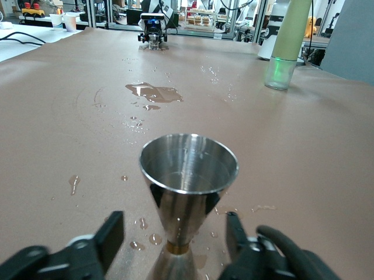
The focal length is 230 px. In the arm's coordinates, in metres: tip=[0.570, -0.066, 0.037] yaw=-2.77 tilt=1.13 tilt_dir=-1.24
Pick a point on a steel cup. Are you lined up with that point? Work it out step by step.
Steel cup: pixel (188, 186)
Spot straight below the gripper: (174, 228)
Error right in the picture ≈ 0.006 m
Error up in the picture ≈ -0.011 m (measured parallel to the ground, though from here the point appears above the landing spot)
Picture right, in the arm's axes = (cos(yaw), sin(yaw)) = (cos(-2.77), sin(-2.77)) = (-0.932, -0.363)
Picture up, in the arm's axes = (-sin(yaw), cos(yaw)) = (0.363, -0.932)
Move = error right * picture right + error up * picture up = 0.006 * (-0.932, -0.363) + (-0.011) * (0.363, -0.932) = (-0.010, 0.008) m
New position = tip + move = (0.570, -0.066) + (-0.010, 0.008) = (0.560, -0.058) m
Distance to move = sqrt((-0.010)^2 + 0.008^2) = 0.013 m
Lined up (within 0.02 m)? 0.013 < 0.02, so yes
